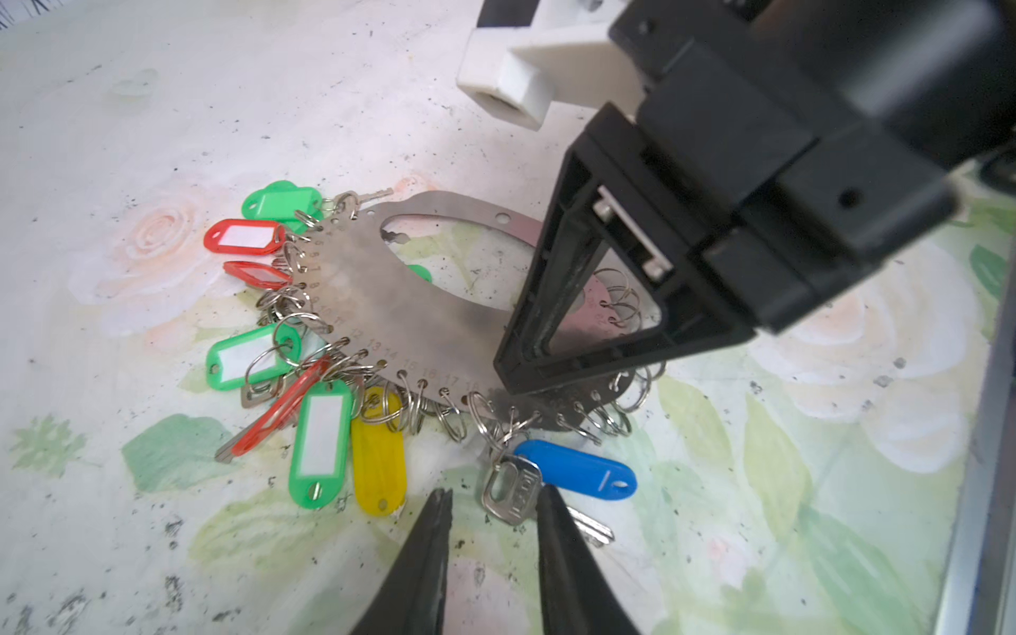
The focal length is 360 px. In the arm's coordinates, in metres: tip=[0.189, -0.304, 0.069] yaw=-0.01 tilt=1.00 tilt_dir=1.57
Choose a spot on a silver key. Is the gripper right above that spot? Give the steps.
Silver key: at (509, 487)
Going straight down, the gripper lands at: (494, 518)
Gap right in the picture: about 0.006 m
Gap up in the picture: about 0.010 m
Picture right, in the arm's axes = (cos(yaw), sin(yaw)) = (cos(-0.01), sin(-0.01)) = (1.000, -0.010)
Picture up, in the arm's axes = (-sin(yaw), cos(yaw)) = (0.010, 1.000)
Move = gap right * picture right + gap up * picture up = 0.006 * (1.000, -0.010) + 0.010 * (0.010, 1.000) = (0.006, 0.010) m
New position = tip + move = (0.189, -0.304) + (0.006, 0.010) = (0.195, -0.294) m
Distance to move = sqrt(0.006^2 + 0.010^2) = 0.012 m
Lined up (within 0.02 m)? 0.012 < 0.02, so yes
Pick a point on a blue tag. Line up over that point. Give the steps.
Blue tag: at (582, 475)
Going straight down, the gripper lands at: (494, 518)
Gap right in the picture: about 0.034 m
Gap up in the picture: about 0.012 m
Picture right, in the arm's axes = (cos(yaw), sin(yaw)) = (cos(-0.01), sin(-0.01)) = (1.000, -0.010)
Picture up, in the arm's axes = (-sin(yaw), cos(yaw)) = (0.010, 1.000)
Move = gap right * picture right + gap up * picture up = 0.034 * (1.000, -0.010) + 0.012 * (0.010, 1.000) = (0.034, 0.012) m
New position = tip + move = (0.189, -0.304) + (0.034, 0.012) = (0.223, -0.292) m
Distance to move = sqrt(0.034^2 + 0.012^2) = 0.036 m
Lined up to begin with (within 0.02 m)? 0.036 >= 0.02, so no
